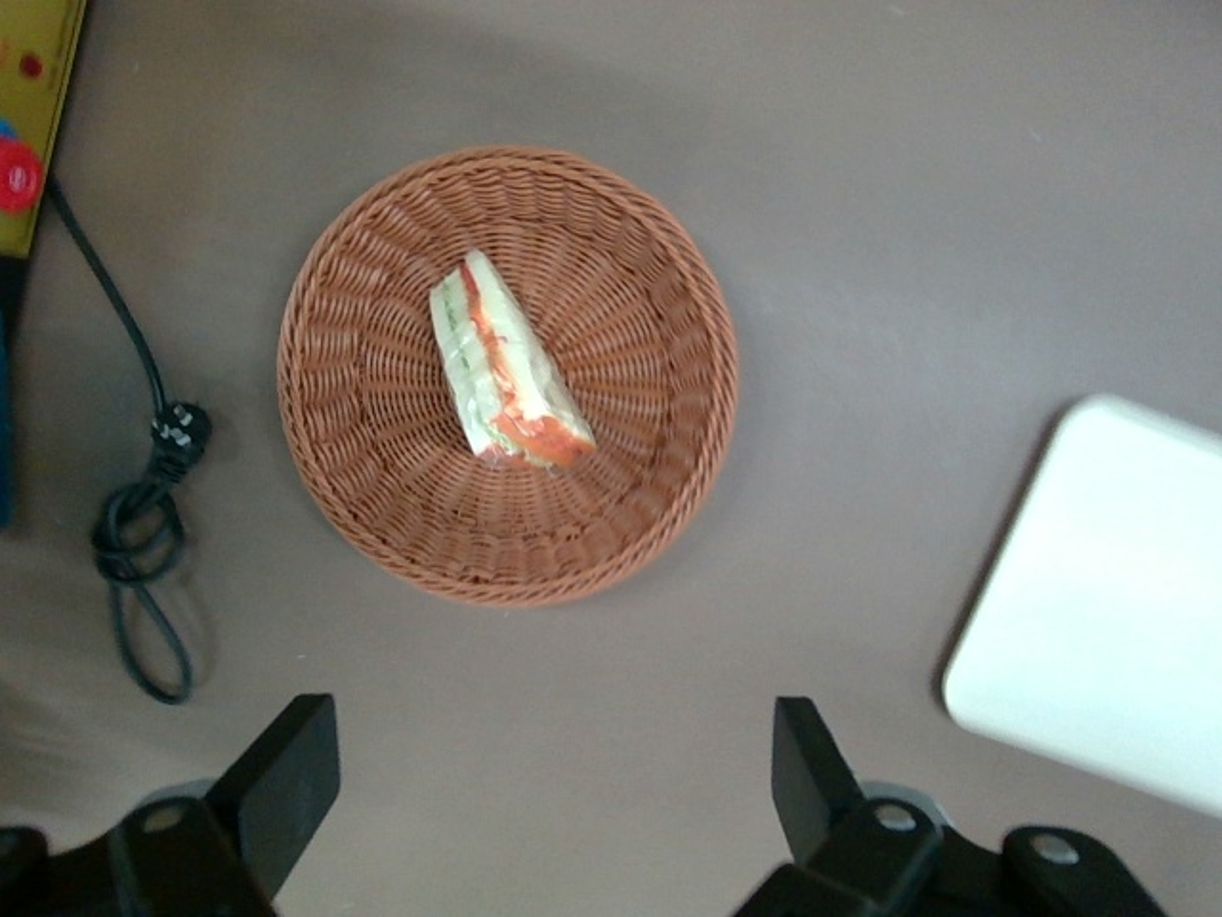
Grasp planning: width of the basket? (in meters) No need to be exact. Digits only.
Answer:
0.29
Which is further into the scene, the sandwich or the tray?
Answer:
tray
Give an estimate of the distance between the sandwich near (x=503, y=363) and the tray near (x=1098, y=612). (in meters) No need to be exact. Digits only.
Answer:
0.48
